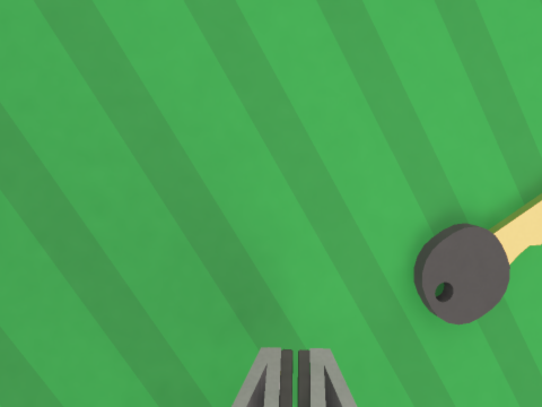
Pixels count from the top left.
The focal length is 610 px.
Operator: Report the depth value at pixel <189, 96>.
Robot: 10.1 centimetres.
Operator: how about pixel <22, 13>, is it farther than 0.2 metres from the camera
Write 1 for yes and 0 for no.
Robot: 0
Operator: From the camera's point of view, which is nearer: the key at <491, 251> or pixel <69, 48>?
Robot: Pixel <69, 48>.
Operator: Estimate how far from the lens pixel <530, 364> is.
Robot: 12.8 centimetres.
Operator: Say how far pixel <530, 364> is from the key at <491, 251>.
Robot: 3.0 centimetres.
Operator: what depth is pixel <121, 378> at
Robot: 10.5 centimetres.
